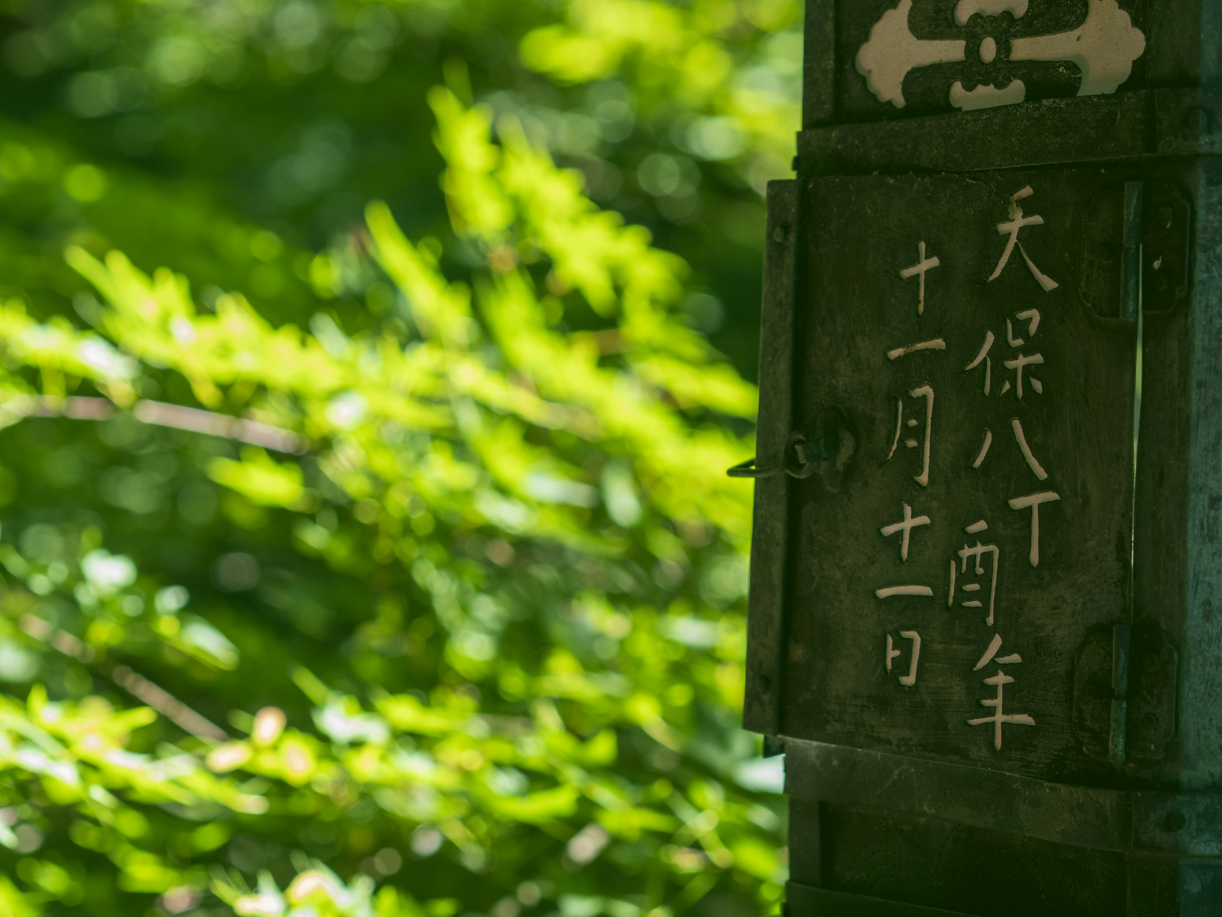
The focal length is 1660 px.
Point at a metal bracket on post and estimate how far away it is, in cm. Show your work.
Position in the image: (1124, 693)
Edge pixels: (1123, 765), (1126, 624)
Span in the image = √((1126 - 1123)² + (765 - 624)²) = 141 px
Real span ≈ 6.6 cm
Depth = focal length · real span / span in the image = 1660 · 6.6 / 141 = 77.7 cm
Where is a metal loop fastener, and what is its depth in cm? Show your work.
Position in the image: (790, 460)
Edge pixels: (730, 476), (826, 448)
Span in the image = √((826 - 730)² + (476 - 448)²) = 100 px
Real span ≈ 5.3 cm
Depth = focal length · real span / span in the image = 1660 · 5.3 / 100 = 88.0 cm
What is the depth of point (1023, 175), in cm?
81.9
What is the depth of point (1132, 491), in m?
0.781
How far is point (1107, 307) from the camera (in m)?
0.785
